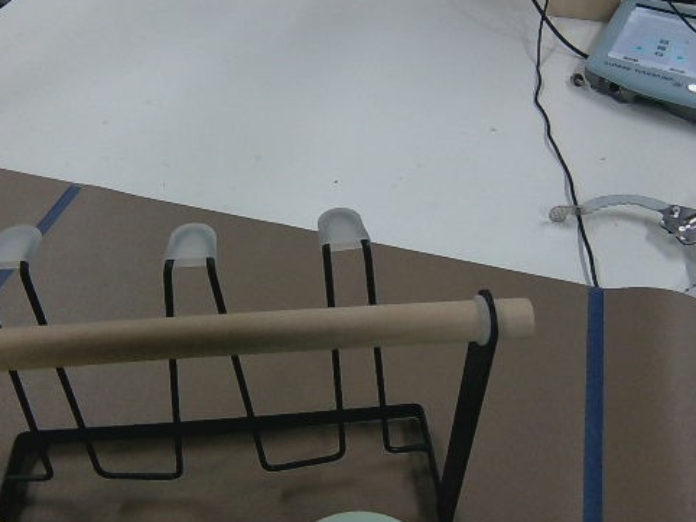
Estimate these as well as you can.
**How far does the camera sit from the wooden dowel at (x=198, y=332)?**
21.6 cm

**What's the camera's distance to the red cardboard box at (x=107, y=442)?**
red cardboard box not visible

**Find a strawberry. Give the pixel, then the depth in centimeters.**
no strawberry in view

